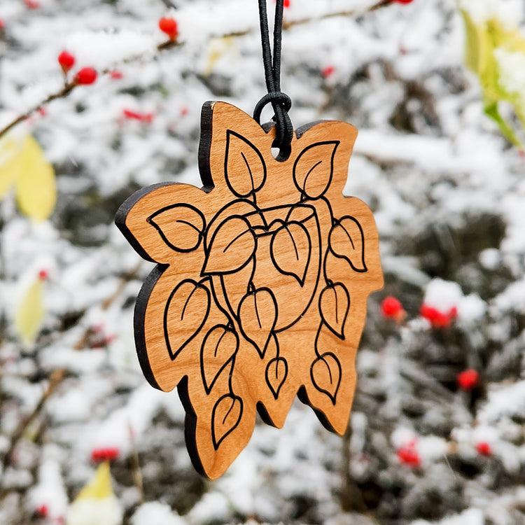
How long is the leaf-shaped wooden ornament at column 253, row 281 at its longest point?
8.9 centimeters.
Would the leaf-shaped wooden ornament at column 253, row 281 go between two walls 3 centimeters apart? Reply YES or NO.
NO.
